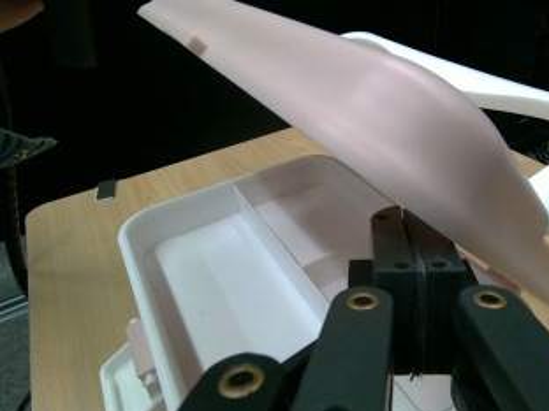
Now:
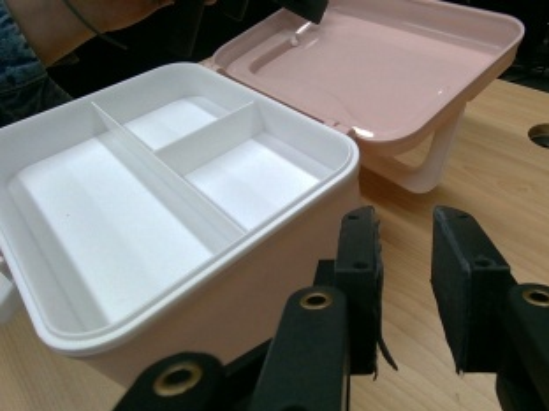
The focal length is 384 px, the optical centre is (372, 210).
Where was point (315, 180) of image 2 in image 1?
hidden
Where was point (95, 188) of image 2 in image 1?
[226, 283]
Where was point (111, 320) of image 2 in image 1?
out of view
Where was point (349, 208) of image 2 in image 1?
hidden
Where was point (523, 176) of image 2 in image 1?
out of view
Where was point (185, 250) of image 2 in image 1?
hidden
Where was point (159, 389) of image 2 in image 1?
on the gripper
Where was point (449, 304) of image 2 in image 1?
on the gripper
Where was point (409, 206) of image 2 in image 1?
hidden
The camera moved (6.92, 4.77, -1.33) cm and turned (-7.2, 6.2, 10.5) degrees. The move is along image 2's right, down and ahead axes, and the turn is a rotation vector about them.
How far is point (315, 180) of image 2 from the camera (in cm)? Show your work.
In image 1: hidden, so can't triangulate
Depth ≈ 23.2 cm
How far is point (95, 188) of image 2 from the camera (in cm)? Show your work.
In image 1: (226, 283)
Lens distortion: small
Without the rotation = (226, 283) rotated by (7.2, -6.2, -10.5) degrees = (192, 266)
Shift in x = 192 - 95 = 97 px
Pixels from centre = 192 - 372 = -180 px
Depth = (focal length × move right - pixels from centre × move ahead) / shift = (384 × 6.92 - (-180) × (-1.33)) / 97 = (2657.28 - 239.4) / 97 = 2417.88 / 97 = 24.9 cm
